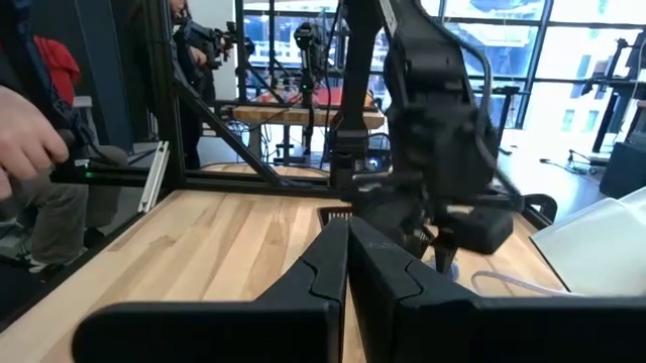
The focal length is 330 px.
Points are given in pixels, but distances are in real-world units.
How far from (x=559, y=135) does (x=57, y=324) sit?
4.927 meters

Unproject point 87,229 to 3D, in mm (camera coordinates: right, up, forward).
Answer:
(-1065, -233, 1479)

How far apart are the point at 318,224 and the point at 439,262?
256mm

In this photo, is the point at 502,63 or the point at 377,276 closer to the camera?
the point at 377,276

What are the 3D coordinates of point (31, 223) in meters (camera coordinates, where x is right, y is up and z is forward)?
(-1.104, -0.172, 1.237)

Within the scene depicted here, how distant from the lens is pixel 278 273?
45.5 cm

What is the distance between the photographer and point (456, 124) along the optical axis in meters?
0.275

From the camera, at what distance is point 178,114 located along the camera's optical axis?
0.654m

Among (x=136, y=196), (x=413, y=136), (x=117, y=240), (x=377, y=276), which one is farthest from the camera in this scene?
(x=136, y=196)

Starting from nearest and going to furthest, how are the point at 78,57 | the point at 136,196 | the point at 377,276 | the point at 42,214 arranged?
the point at 377,276 → the point at 136,196 → the point at 42,214 → the point at 78,57

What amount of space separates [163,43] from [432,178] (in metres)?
0.562

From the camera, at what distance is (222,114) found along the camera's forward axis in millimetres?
1697

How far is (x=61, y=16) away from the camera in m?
2.501

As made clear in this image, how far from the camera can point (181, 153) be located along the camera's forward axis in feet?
2.235

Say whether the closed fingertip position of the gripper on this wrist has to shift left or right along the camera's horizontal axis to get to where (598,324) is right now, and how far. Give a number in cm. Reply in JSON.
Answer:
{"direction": "right", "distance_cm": 1.9}

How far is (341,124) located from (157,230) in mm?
373

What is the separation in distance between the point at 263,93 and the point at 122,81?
1.972m

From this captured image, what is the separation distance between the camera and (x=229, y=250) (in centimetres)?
50.3

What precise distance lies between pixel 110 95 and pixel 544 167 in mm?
4464

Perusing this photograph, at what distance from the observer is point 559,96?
12.787ft

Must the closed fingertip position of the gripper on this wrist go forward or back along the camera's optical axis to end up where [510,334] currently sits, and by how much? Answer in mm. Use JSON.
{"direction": "back", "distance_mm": 74}

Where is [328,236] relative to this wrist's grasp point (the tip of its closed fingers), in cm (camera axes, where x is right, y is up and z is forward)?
(-0.9, 0.3, -2.0)

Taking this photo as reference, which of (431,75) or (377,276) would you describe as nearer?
(377,276)

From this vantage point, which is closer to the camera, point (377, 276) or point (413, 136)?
point (377, 276)

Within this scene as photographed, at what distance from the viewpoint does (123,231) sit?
539 millimetres

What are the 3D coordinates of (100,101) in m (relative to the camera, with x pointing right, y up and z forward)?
(-1.967, 0.687, 2.895)

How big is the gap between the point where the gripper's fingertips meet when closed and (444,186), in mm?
195
